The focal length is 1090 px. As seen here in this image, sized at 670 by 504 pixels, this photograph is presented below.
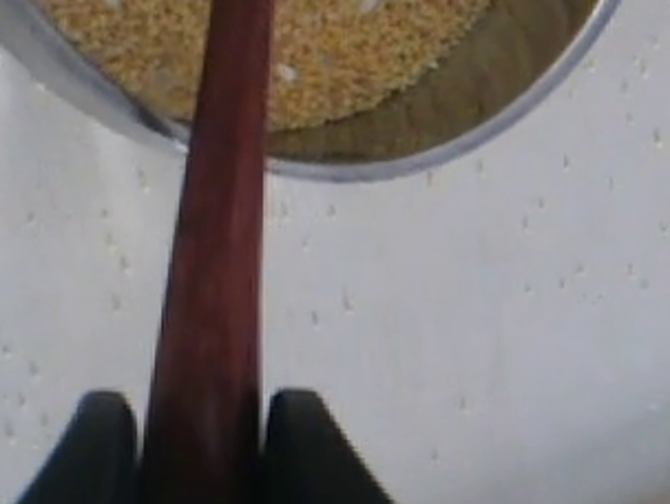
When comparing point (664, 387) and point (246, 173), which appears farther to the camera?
point (664, 387)

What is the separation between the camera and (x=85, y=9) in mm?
146

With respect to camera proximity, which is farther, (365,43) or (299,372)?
(299,372)

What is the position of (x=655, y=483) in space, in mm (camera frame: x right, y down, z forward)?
(88, 64, 323)

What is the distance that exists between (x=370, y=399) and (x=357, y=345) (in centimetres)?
1.3

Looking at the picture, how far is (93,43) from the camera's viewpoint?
0.485ft

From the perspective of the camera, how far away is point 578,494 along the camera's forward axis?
0.302m

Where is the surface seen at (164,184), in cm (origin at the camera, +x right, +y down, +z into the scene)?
(-3.3, -1.3, 21.2)

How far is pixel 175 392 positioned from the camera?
10.2cm

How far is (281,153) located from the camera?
0.156m

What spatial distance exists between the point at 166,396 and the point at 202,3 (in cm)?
7.7

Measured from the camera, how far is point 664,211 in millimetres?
311

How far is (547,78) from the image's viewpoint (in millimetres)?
178

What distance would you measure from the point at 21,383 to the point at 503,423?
5.13 inches

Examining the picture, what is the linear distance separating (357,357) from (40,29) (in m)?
0.141

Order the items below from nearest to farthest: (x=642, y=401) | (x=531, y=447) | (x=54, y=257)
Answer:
(x=54, y=257)
(x=531, y=447)
(x=642, y=401)

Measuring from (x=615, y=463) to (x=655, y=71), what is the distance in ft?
0.346

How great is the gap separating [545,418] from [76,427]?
0.203 metres

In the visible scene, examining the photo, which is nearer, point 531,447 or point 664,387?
point 531,447

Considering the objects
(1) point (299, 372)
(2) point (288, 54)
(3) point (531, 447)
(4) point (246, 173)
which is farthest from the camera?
(3) point (531, 447)

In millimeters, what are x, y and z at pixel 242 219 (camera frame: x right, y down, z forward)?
(-9, -3, 107)

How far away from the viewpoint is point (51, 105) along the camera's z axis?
0.194 m

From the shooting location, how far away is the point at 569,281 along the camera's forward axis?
11.41 inches
